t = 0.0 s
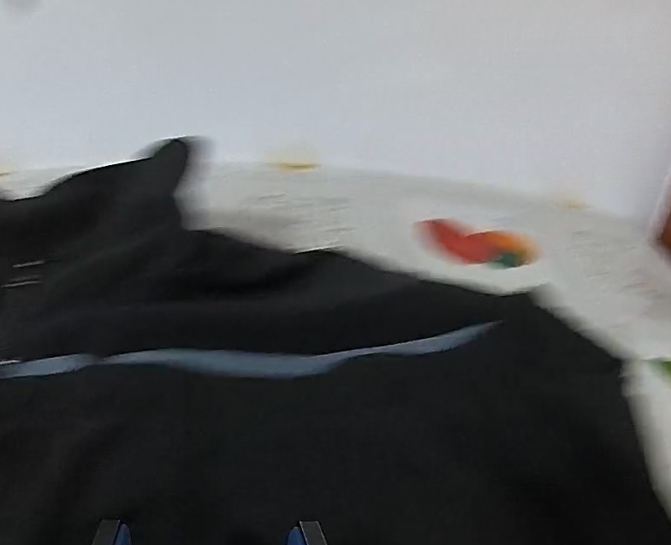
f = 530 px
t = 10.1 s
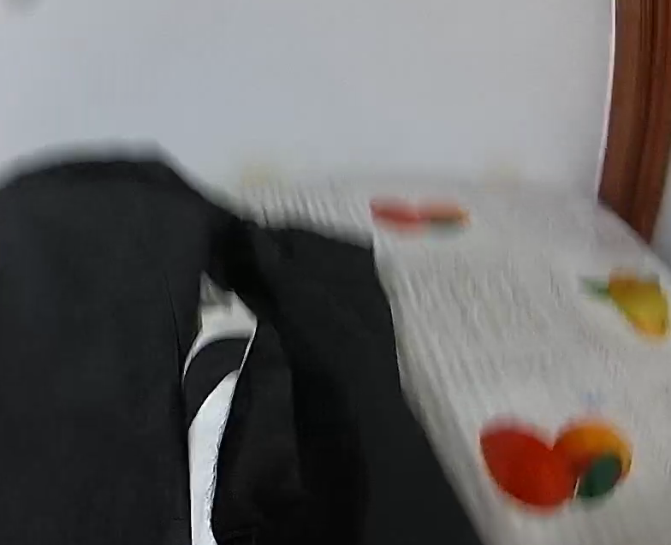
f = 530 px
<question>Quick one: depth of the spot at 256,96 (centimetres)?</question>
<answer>I'd say 44.6 centimetres.</answer>
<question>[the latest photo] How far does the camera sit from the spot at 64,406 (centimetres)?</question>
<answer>Around 17.0 centimetres.</answer>
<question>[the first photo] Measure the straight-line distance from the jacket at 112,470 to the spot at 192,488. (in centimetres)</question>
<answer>Roughly 2.8 centimetres in a straight line.</answer>
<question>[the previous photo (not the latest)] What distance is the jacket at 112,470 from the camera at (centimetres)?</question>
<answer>Roughly 15.0 centimetres from the viewpoint.</answer>
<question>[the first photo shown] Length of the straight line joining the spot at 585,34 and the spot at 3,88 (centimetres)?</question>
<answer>It's about 41.3 centimetres.</answer>
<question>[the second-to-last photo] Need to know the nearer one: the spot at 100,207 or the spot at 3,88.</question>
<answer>It looks like the spot at 100,207 is nearer.</answer>
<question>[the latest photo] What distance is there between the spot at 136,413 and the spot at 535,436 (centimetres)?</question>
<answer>They're about 17.6 centimetres apart.</answer>
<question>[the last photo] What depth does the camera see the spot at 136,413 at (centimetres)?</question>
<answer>I'd estimate 17.0 centimetres.</answer>
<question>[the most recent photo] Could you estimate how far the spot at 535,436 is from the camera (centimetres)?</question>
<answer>Somewhere near 22.6 centimetres.</answer>
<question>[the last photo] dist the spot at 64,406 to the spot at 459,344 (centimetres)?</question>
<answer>Just about 19.8 centimetres.</answer>
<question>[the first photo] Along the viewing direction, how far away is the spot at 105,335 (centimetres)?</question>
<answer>The camera is 19.5 centimetres from the spot at 105,335.</answer>
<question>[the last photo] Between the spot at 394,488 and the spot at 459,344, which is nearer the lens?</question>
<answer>The spot at 394,488 is nearer.</answer>
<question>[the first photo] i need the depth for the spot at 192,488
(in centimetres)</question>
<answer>Roughly 14.9 centimetres.</answer>
